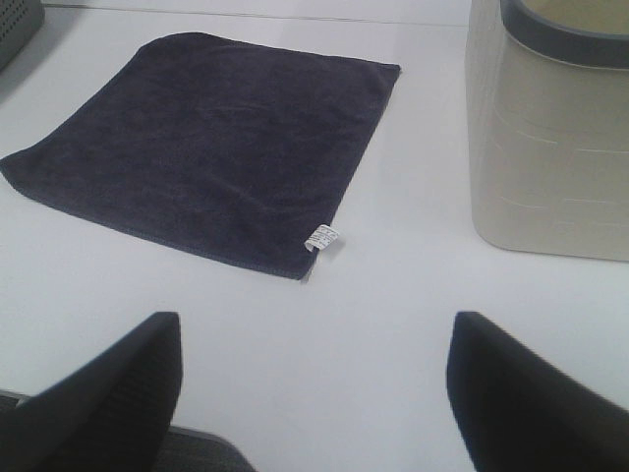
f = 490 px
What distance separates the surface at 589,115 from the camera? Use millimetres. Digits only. 297
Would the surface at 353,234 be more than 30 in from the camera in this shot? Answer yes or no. No.
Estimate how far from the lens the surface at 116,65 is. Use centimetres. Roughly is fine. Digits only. 64
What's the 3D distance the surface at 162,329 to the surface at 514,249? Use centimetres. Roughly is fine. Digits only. 37
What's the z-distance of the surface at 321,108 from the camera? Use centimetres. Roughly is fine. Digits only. 56
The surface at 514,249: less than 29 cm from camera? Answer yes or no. No.
